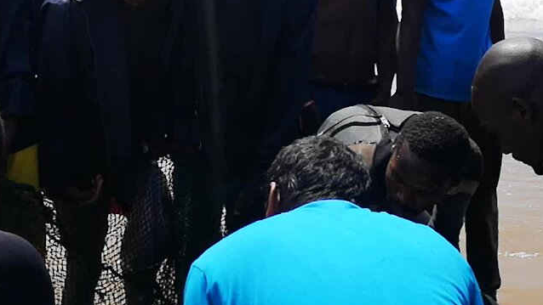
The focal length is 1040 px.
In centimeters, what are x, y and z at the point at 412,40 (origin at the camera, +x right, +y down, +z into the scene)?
(60, -48, 443)

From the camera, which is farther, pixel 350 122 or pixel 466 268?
pixel 350 122

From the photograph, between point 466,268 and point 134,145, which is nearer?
point 466,268

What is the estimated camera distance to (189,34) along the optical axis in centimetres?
387

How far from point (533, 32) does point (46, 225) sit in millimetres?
7393

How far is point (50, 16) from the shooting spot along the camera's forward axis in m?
3.66

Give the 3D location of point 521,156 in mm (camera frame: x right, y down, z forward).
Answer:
(677, 12, 2786)

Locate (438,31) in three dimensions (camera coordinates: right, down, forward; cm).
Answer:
(72, -52, 447)

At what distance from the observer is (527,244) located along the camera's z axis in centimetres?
541

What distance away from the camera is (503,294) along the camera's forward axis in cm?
490

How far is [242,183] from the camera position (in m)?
4.00

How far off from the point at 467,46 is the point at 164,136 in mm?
1384

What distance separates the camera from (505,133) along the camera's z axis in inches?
109

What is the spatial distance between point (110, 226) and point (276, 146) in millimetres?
728

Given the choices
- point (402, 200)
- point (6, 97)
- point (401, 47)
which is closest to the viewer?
point (402, 200)

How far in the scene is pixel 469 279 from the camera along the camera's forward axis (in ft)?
6.69

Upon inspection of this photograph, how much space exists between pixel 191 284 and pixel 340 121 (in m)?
1.67

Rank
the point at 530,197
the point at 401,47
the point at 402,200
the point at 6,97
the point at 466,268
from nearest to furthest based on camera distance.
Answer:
the point at 466,268 < the point at 402,200 < the point at 6,97 < the point at 401,47 < the point at 530,197

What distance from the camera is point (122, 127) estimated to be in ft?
12.3

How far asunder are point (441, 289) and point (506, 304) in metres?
3.00

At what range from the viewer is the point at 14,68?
149 inches

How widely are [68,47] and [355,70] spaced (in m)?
1.43

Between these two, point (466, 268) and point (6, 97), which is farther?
point (6, 97)
